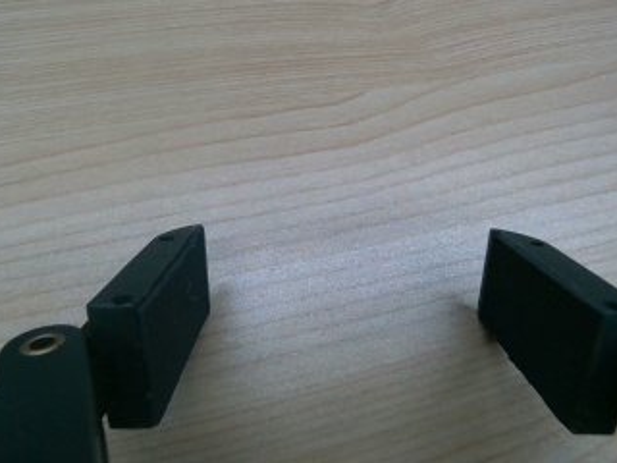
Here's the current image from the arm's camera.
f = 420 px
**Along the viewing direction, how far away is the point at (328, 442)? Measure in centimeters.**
9.6 cm.

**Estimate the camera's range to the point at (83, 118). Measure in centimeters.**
14.0 cm.

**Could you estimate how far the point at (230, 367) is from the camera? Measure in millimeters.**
104 mm.

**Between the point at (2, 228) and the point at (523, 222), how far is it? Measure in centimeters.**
15.3 cm.

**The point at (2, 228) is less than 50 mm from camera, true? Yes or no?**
No.

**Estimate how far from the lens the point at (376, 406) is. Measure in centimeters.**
10.0 cm.

